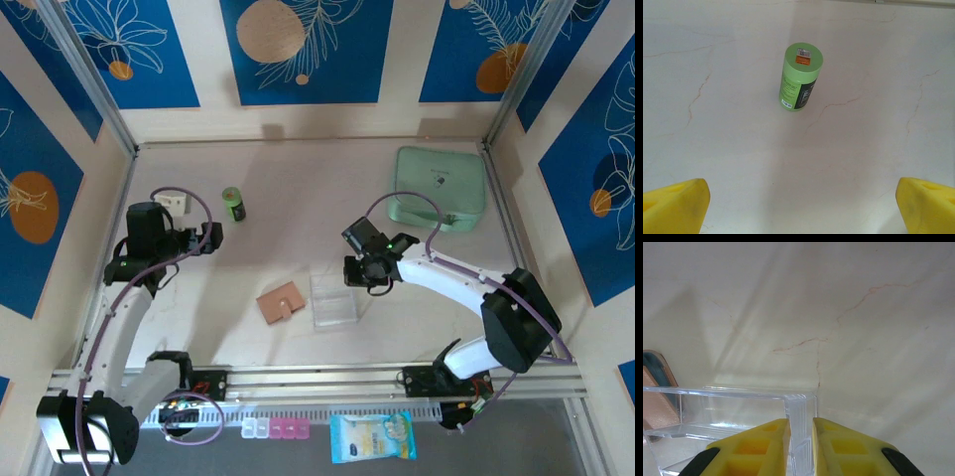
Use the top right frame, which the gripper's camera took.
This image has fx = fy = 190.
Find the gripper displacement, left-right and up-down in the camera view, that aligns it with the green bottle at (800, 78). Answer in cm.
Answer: left: 0.2 cm and up: 1.3 cm
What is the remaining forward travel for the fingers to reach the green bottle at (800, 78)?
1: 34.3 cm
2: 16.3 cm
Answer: 2
